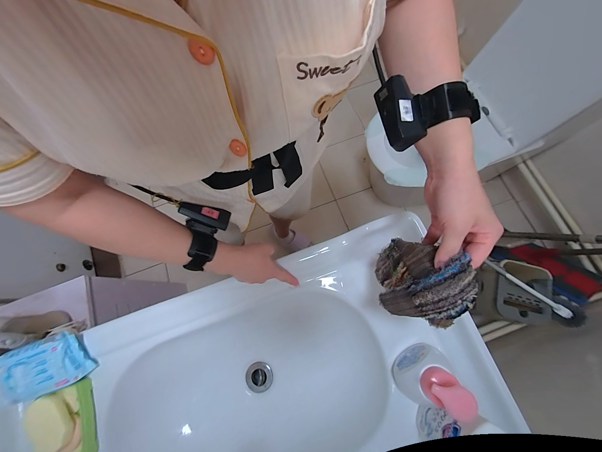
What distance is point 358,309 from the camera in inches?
19.11

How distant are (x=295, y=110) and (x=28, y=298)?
86.6cm

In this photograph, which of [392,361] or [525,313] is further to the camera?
[525,313]

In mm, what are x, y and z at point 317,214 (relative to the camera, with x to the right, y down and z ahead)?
(79, -56, 1224)

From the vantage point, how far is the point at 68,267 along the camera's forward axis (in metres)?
1.06

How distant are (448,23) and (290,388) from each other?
0.65 metres

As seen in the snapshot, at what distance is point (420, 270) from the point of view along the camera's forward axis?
0.29 m

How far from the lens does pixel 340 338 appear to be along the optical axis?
1.772 ft

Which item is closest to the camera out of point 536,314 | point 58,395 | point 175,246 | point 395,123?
point 395,123

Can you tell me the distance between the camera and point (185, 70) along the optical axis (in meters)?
0.18

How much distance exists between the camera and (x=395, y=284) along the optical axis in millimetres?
327

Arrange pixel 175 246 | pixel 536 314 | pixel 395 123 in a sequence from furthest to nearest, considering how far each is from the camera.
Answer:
pixel 536 314 > pixel 175 246 > pixel 395 123

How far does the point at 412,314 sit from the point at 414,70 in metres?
0.26

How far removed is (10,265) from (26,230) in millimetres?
174

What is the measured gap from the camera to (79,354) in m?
0.46

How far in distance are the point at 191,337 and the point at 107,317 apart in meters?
0.33

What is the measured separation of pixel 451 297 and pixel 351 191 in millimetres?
1041

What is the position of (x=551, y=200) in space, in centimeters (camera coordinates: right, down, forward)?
(99.2, -10.2, 100.4)

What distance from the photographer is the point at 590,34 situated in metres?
0.68

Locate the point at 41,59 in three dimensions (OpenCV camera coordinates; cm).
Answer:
(-14.6, -9.4, 14.3)

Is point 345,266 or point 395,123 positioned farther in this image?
point 345,266

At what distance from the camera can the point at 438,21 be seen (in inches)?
9.78

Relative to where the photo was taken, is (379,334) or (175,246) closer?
(175,246)
